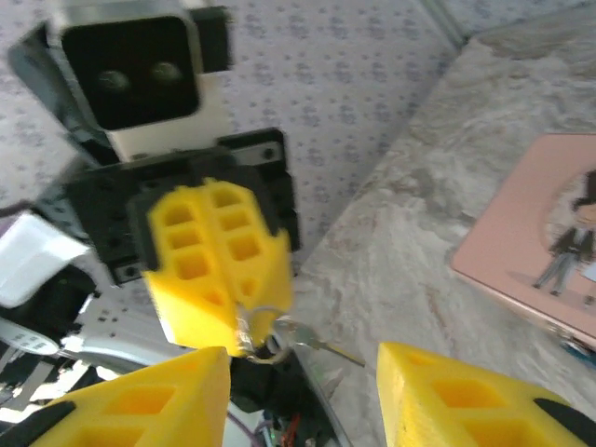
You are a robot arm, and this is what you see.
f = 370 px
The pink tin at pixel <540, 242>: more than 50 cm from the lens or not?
No.

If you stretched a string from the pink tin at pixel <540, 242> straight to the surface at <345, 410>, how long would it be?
33.2 cm

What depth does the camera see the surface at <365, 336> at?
It's roughly 53.8 cm from the lens.

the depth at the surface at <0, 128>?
60.4 cm.

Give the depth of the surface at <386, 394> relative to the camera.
8.6 cm, roughly.

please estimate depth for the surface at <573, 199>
31.9 cm from the camera.

